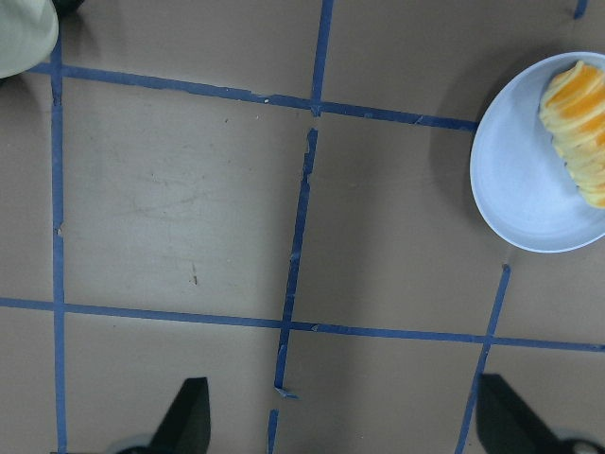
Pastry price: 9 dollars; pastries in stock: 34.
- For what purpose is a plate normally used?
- A plate is normally used for holding and serving food.
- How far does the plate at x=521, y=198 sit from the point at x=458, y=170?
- 7.6cm
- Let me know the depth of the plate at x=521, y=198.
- 46.7cm
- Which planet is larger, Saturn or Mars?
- Saturn is larger than Mars.
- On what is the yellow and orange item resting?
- The yellow and orange item is resting on a round white plate.
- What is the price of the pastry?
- The price of the pastry is 9 dollars.
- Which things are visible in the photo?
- The photo shows a round white plate, a yellow and orange food-like item, a pale rounded object at the upper left corner, blue lines on a grey-brown surface, and dark gripper parts at the lower edge.
